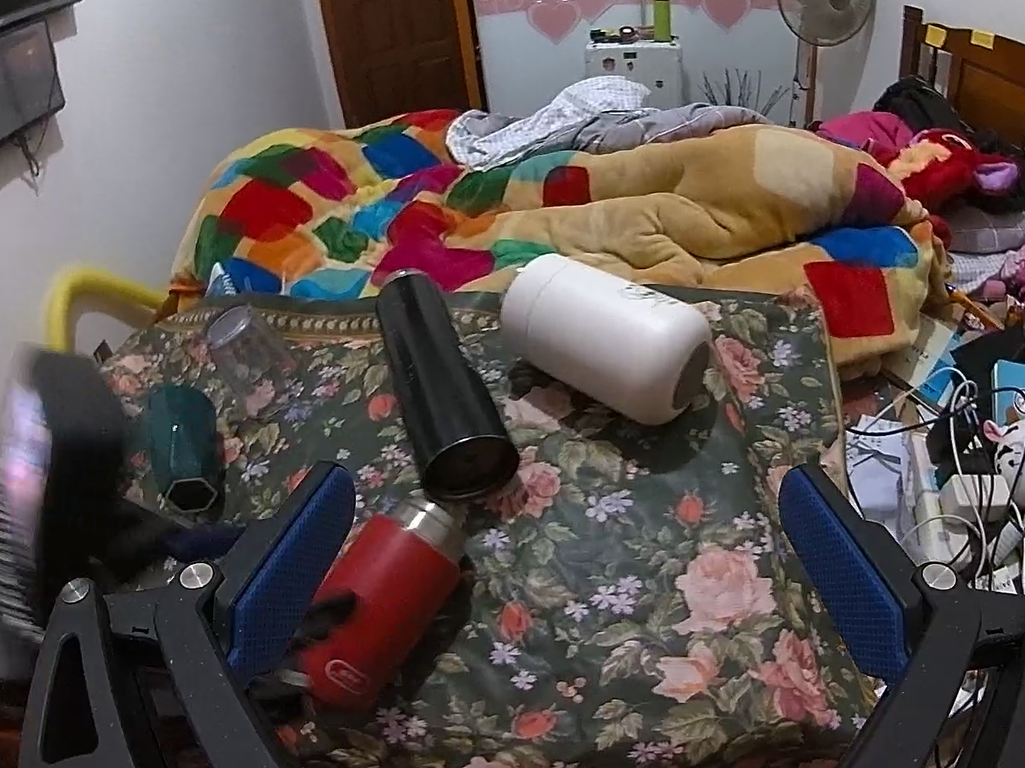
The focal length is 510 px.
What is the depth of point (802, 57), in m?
1.596
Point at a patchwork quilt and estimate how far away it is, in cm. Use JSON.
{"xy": [757, 206], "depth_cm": 64.0}
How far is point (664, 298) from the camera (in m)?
0.316
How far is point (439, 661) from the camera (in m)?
0.229
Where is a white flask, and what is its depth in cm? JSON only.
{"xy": [630, 345], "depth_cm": 30.1}
